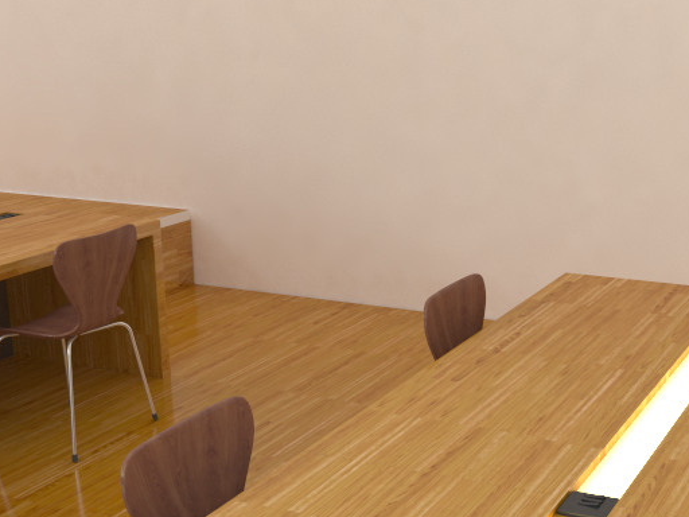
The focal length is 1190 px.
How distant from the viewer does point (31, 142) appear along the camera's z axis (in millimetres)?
6388

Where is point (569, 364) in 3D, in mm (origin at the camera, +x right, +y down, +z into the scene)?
(525, 245, 2740)

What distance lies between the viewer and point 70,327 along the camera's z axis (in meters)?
3.98

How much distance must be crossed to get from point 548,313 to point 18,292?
98.1 inches

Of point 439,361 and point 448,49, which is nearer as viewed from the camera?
point 439,361

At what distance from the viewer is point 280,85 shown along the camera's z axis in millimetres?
5614

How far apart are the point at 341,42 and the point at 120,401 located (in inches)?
77.7

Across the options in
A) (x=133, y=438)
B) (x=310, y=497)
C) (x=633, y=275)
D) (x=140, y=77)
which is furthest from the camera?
(x=140, y=77)

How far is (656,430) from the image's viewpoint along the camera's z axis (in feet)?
7.79

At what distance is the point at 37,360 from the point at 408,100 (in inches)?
75.3

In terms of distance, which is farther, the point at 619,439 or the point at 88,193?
the point at 88,193

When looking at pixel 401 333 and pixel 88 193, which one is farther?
pixel 88 193

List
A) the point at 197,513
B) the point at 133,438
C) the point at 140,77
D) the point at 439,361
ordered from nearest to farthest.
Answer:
the point at 197,513, the point at 439,361, the point at 133,438, the point at 140,77

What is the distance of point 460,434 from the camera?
2324mm

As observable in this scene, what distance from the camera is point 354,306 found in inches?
220

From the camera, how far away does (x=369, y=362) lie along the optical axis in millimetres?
4751

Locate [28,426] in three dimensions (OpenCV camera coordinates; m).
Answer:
(-1.06, 0.57, 4.16)

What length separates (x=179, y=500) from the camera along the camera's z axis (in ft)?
7.07

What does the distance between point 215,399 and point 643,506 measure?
2.60m

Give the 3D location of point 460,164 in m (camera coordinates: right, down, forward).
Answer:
(0.51, -0.41, 5.26)

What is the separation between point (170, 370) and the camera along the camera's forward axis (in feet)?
15.3

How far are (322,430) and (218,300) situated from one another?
182 centimetres

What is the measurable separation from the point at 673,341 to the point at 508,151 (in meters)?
2.34
